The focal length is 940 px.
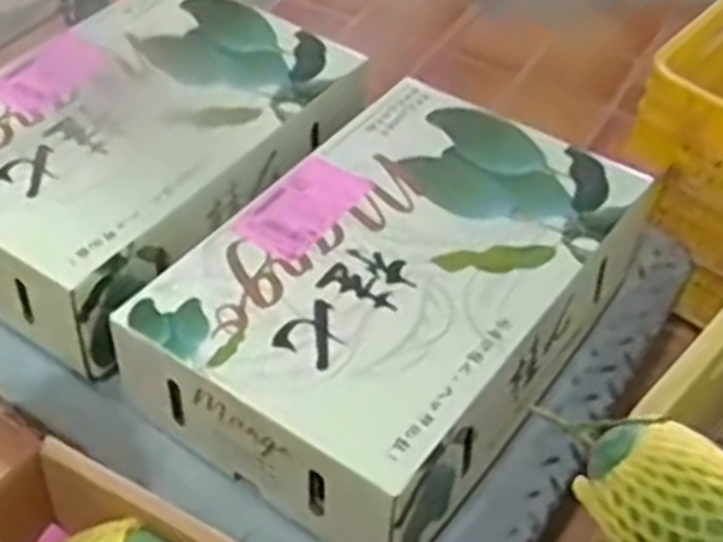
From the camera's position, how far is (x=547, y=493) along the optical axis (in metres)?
0.820

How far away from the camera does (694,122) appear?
105.1 centimetres

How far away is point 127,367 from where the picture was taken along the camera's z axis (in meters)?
0.798

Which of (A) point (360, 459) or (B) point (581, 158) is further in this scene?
(B) point (581, 158)

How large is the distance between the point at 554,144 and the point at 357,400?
0.393m

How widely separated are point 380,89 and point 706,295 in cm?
79.8

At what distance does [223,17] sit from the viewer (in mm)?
1073

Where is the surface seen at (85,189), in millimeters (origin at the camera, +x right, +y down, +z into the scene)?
(-258, -76, 877)

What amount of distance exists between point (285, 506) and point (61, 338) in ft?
0.852

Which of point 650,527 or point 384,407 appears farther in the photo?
point 384,407

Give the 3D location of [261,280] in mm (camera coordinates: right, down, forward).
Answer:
(-85, 8, 801)

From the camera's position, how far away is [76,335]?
2.692 ft

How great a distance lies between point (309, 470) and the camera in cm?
70.3

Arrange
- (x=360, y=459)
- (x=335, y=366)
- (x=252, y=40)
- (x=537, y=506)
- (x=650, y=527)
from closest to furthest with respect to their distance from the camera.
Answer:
(x=650, y=527) < (x=360, y=459) < (x=335, y=366) < (x=537, y=506) < (x=252, y=40)

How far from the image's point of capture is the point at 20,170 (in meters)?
0.886

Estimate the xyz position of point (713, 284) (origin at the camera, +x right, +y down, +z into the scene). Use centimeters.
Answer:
(43.8, 1.7, 117.8)

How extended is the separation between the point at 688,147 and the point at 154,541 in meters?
0.779

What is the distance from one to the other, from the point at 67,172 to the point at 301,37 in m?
0.330

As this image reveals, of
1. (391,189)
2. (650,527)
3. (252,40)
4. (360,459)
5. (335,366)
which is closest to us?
(650,527)

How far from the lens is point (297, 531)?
0.768m

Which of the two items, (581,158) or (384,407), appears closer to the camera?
(384,407)

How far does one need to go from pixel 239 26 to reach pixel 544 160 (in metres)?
0.381

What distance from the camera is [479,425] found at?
825 millimetres
